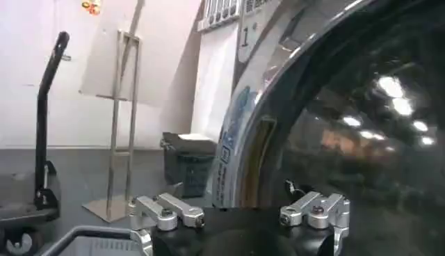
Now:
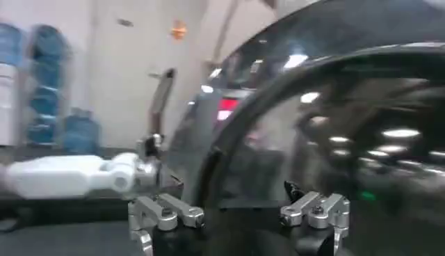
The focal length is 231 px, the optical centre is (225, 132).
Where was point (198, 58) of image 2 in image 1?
[112, 28]
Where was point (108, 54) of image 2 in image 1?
out of view
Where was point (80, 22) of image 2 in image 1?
out of view
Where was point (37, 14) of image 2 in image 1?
out of view
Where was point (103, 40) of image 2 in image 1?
out of view
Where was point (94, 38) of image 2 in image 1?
out of view
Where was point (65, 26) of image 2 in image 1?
out of view
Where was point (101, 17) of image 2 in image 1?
out of view
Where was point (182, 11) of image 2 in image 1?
out of view
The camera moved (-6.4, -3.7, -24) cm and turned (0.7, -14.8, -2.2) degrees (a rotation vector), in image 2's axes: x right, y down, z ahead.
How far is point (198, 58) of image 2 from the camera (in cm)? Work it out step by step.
Same point in image 1: (112, 28)
Lens distortion: small
Corrected for the turn = (112, 28) rotated by (-0.7, 14.8, 2.2) degrees = (183, 37)
Parallax in y = 37 − 58 = -21 px
Pixels from centre = 37 − 132 = -95 px
Depth = (focal length × move down − pixels from centre × move ahead) / parallax = (231 × (-3.7) − (-95) × (-24)) / (-21) = (-854.7 − 2280) / (-21) = -3134.7 / (-21) = 149.3 cm
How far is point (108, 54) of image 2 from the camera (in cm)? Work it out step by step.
Same point in image 1: out of view, so can't triangulate
Depth by eye ≈ 243.7 cm
